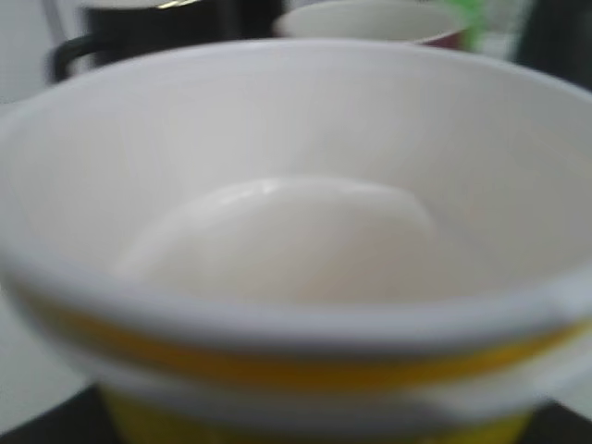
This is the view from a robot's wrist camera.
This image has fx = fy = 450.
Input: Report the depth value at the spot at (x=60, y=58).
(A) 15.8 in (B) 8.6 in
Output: B
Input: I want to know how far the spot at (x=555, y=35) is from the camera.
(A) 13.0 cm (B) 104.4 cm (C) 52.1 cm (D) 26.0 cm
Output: D
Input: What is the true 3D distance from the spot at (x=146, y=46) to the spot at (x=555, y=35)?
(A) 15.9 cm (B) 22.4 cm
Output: B
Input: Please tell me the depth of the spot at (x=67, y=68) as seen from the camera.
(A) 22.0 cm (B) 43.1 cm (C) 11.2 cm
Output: A
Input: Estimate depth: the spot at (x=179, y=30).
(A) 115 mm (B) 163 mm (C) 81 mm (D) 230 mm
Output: D
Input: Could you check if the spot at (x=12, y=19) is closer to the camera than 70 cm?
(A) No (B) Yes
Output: B
